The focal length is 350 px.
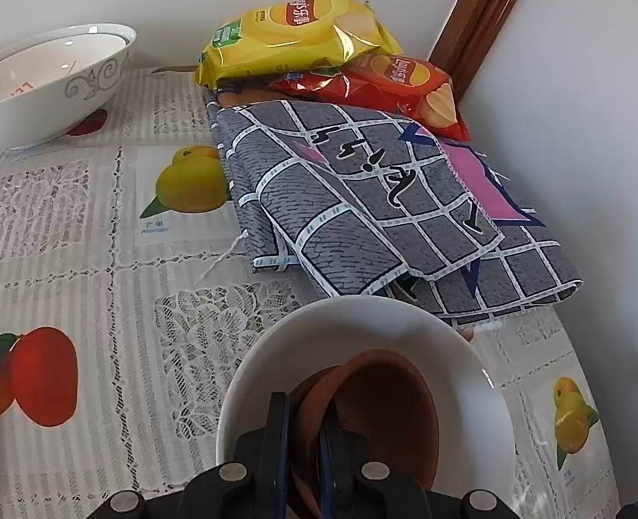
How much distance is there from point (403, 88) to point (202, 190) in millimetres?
218

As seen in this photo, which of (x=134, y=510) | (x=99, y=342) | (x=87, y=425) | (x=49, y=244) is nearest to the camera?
(x=134, y=510)

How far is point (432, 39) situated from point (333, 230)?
0.484m

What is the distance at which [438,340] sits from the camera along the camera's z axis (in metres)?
0.143

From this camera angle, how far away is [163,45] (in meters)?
0.338

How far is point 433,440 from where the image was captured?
115 mm

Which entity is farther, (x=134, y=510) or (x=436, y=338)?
(x=436, y=338)

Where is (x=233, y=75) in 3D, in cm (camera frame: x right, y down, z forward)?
(-7.6, -17.6, 29.1)

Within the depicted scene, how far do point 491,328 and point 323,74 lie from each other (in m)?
0.272

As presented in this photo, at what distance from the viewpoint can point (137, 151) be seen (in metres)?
0.233

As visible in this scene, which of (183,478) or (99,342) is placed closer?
(183,478)

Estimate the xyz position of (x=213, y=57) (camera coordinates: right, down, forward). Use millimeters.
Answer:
(-92, -191, 275)

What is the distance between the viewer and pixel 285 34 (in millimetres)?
274

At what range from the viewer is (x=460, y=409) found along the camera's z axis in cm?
13.6

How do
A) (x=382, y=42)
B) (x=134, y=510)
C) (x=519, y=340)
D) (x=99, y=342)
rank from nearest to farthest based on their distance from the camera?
(x=134, y=510)
(x=99, y=342)
(x=519, y=340)
(x=382, y=42)

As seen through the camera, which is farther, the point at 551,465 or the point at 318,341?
the point at 551,465

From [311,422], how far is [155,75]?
1.271 feet

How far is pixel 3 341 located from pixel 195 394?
0.379ft

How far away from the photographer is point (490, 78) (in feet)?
1.427

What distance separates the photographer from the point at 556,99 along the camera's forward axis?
347 mm

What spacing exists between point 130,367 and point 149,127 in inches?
8.22

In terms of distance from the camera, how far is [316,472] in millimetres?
87

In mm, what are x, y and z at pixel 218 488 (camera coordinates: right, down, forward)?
(-21, 48, 61)
